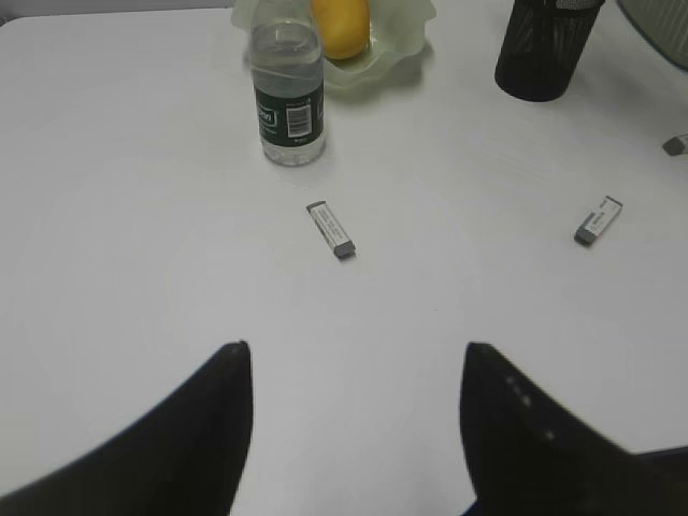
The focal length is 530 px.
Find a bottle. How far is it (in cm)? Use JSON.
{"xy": [285, 40], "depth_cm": 40.1}
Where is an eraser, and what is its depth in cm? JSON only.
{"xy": [596, 223], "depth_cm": 43.8}
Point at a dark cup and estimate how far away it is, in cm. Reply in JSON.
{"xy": [548, 31], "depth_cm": 49.3}
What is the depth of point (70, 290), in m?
0.397
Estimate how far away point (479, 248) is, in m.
0.429
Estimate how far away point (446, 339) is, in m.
0.378
